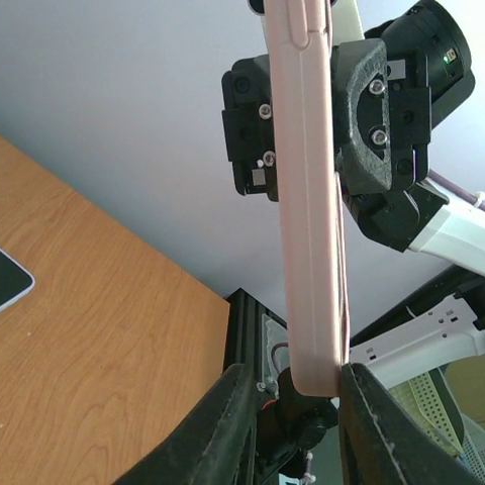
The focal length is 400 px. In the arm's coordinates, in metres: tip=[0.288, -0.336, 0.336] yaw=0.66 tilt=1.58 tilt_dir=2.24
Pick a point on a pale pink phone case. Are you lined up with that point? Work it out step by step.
Pale pink phone case: at (298, 24)
Spot straight below the gripper: (295, 388)
Offset right in the picture ≈ -0.055 m
Offset up in the picture ≈ 0.020 m
Picture right, in the arm's axes = (cos(yaw), sin(yaw)) = (cos(0.66), sin(0.66)) = (0.790, 0.613)
Picture up, in the arm's axes = (-sin(yaw), cos(yaw)) = (-0.613, 0.790)
Move = offset right × picture right + offset up × picture up = -0.055 × (0.790, 0.613) + 0.020 × (-0.613, 0.790) = (-0.056, -0.018) m
Target = tip + move = (0.288, -0.336) + (-0.056, -0.018) = (0.232, -0.354) m
Distance to move = √((-0.056)² + (-0.018)²) = 0.059 m
Lined up (within 0.02 m)? 0.059 ≥ 0.02, so no
